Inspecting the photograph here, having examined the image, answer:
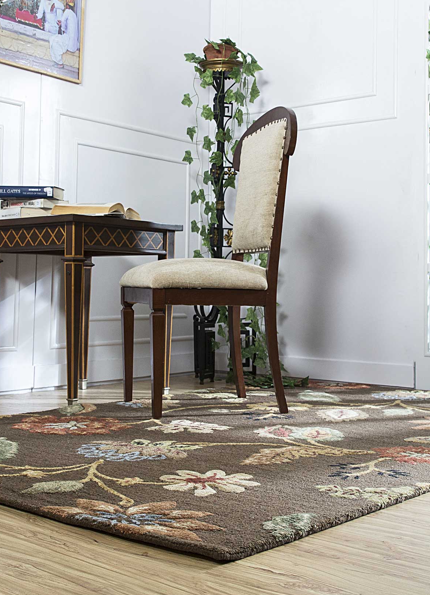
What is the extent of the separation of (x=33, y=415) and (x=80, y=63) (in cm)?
166

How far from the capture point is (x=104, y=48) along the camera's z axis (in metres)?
3.38

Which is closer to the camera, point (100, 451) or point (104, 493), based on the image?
point (104, 493)

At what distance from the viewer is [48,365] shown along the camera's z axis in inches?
122

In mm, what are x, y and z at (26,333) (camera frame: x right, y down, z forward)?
(-767, 146, 3022)

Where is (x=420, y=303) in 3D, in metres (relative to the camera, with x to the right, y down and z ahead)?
(0.89, 0.03, 3.20)

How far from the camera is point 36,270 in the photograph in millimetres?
3050

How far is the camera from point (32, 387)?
304cm

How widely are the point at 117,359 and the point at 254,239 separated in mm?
1103

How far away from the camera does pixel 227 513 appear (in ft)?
4.15

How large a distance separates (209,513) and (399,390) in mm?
1947

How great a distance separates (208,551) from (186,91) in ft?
10.2

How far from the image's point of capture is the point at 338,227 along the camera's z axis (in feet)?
11.4

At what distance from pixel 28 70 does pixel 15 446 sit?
1789 millimetres

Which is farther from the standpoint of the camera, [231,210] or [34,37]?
[231,210]

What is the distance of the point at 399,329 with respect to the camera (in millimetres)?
3266

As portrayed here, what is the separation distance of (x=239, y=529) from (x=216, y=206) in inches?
96.4

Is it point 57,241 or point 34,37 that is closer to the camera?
point 57,241

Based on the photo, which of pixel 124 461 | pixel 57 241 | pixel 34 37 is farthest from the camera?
pixel 34 37

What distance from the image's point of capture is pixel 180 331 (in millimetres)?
3784

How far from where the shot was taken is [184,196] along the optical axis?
3798mm

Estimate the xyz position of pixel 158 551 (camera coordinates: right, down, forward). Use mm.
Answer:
(-86, 383, 1128)

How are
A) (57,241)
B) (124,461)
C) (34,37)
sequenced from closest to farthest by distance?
(124,461) → (57,241) → (34,37)
